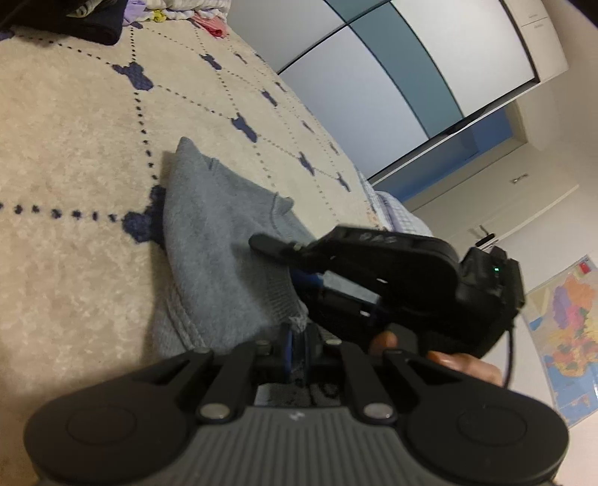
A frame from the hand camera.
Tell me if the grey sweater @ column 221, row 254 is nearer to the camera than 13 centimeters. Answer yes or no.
No.

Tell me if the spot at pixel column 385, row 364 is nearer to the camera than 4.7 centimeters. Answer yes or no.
No.

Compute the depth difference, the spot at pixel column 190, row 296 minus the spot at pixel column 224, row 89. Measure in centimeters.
-27.3

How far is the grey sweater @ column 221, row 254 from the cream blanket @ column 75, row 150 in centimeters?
13.4

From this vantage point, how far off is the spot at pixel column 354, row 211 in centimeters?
69.0

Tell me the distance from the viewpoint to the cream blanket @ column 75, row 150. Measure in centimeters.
13.7

